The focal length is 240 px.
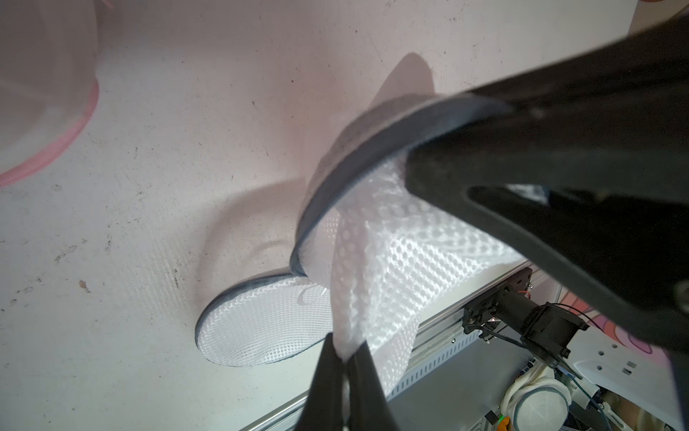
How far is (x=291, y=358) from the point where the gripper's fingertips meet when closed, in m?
0.240

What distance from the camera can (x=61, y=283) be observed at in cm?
17.0

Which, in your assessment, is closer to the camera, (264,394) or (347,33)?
(347,33)

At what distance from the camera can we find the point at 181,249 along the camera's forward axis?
0.197m

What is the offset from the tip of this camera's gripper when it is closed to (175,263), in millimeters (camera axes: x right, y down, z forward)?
(-141, -11, 104)

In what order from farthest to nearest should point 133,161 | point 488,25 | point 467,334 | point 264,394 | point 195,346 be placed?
point 467,334 > point 264,394 > point 488,25 > point 195,346 > point 133,161

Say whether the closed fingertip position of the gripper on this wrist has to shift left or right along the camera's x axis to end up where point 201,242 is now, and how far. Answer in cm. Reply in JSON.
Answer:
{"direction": "left", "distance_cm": 12.2}

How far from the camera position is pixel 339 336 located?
0.258 ft

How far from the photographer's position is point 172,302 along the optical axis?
0.682 feet

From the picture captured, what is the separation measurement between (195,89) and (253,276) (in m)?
0.154

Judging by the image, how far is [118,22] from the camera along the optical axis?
0.142 metres

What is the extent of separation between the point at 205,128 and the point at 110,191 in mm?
74

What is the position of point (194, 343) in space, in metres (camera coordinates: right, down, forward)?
(-0.145, 0.118, 0.230)

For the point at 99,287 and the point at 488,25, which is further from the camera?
the point at 488,25

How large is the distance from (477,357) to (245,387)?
1.689ft

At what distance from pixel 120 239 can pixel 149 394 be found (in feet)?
0.498

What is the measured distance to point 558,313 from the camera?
39.5cm

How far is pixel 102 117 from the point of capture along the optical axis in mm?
152

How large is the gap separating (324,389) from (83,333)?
234 mm

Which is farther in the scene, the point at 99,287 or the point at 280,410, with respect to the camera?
the point at 280,410

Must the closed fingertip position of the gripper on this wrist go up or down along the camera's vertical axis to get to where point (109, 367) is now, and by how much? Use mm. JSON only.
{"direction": "down", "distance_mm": 72}

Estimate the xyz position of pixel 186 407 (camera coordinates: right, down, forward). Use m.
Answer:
(-0.165, 0.189, 0.248)

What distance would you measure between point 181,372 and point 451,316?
0.411 m

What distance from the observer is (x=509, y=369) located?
68.7cm

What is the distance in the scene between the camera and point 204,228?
0.200m

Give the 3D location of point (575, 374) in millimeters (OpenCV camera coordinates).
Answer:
(341, 225, 355)

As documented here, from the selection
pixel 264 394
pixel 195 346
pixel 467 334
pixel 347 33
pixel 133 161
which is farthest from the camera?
pixel 467 334
